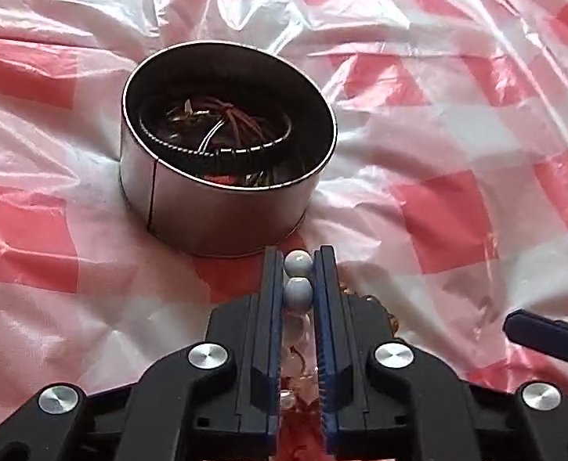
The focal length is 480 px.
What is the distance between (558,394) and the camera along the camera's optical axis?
2.75 inches

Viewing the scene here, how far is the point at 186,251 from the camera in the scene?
0.701 ft

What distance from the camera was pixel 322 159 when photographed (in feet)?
0.685

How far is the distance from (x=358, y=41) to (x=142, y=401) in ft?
1.001

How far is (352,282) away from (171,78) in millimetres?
132

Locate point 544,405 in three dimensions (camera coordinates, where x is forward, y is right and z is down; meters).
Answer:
(0.068, 0.042, 0.031)

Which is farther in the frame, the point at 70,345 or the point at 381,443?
the point at 70,345

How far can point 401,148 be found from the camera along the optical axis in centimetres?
27.2

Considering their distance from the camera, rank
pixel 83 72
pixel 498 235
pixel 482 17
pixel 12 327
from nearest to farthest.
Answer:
pixel 12 327 < pixel 83 72 < pixel 498 235 < pixel 482 17

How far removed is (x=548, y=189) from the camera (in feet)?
0.925

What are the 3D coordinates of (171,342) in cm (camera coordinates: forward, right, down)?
(18.1, -4.3, 4.4)

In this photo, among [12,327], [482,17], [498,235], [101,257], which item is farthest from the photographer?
[482,17]

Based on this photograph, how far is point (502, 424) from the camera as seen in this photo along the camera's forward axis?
2.85 inches

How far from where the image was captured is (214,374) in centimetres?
8.0

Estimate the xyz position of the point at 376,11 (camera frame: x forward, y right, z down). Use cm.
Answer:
(34.6, 7.4, -17.1)

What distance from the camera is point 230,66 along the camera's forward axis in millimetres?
239

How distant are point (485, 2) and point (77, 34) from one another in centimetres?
37.7

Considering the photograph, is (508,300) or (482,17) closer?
(508,300)

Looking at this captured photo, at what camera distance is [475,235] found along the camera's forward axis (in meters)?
0.254

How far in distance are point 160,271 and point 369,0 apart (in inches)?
11.25

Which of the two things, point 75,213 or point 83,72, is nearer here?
point 75,213

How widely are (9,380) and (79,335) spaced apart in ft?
0.107

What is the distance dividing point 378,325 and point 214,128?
15.6 cm
